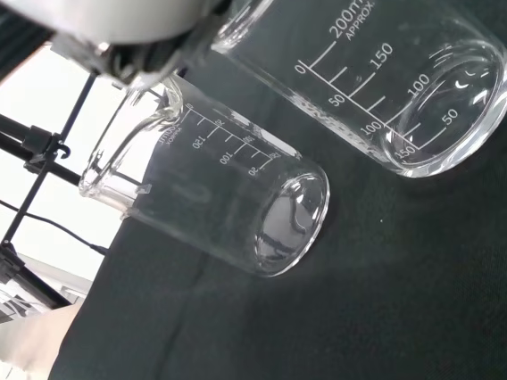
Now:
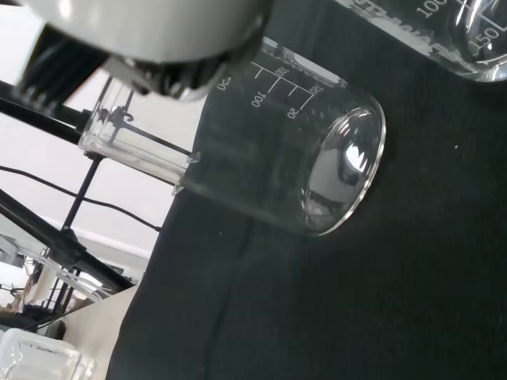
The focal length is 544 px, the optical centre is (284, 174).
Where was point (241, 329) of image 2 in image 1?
[193, 351]
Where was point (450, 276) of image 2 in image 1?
[370, 319]
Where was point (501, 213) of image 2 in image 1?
[408, 277]
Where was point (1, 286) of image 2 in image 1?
out of view
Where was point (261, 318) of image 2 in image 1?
[213, 343]
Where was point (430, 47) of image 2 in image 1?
[368, 151]
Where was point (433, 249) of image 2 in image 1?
[359, 298]
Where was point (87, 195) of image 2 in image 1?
[29, 211]
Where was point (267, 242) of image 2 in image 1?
[220, 276]
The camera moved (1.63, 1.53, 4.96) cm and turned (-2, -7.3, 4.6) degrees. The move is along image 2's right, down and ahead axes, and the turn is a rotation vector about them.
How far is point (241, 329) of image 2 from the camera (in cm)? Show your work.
Match in image 1: (193, 351)
Lens distortion: small
Corrected for the turn = (193, 351) rotated by (2, 7.3, -4.6) degrees = (277, 332)
Disparity in x = 277 - 241 = 36 px
Pixels from centre = 277 - 284 = -7 px
Depth = (focal length · move right - pixels from centre · move ahead) / disparity = (544 · 1.63 - (-7) · 4.96) / 36 = (886.72 - (-34.72)) / 36 = 921.44 / 36 = 25.6 cm
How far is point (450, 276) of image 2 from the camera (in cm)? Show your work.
Match in image 1: (370, 319)
Lens distortion: small
Corrected for the turn = (370, 319) rotated by (2, 7.3, -4.6) degrees = (453, 293)
Disparity in y = 293 - 276 = 17 px
Pixels from centre = 293 - 174 = 119 px
Depth = (focal length · move down - pixels from centre · move ahead) / disparity = (544 · 1.53 - 119 · 4.96) / 17 = (832.32 - 590.24) / 17 = 242.08 / 17 = 14.2 cm
